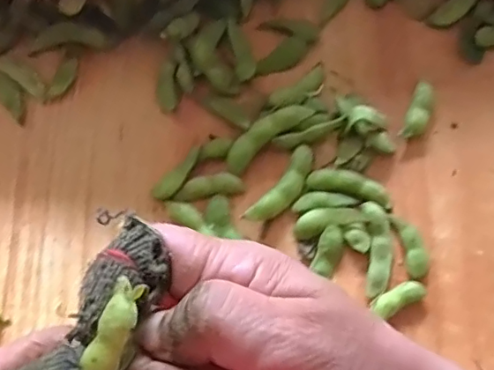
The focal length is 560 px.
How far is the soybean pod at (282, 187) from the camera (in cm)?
30.5
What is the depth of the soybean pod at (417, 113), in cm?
32.2
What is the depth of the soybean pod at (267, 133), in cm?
31.2
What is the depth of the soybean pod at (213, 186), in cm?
30.6
